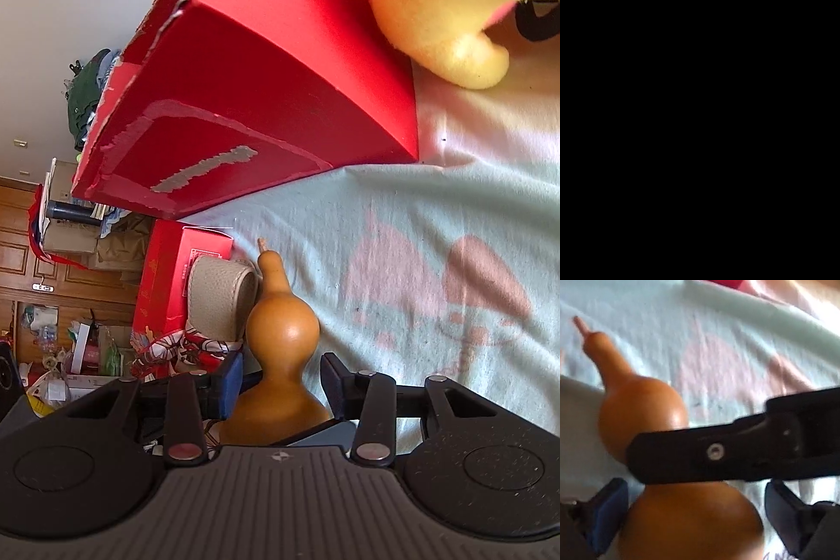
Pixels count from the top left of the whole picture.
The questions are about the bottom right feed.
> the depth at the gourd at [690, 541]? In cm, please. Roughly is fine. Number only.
12
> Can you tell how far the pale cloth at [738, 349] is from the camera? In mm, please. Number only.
203
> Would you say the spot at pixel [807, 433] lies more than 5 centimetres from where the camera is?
Yes.
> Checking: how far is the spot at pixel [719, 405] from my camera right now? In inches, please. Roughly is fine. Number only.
7
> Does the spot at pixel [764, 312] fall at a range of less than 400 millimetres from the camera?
Yes.
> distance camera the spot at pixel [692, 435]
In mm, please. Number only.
106
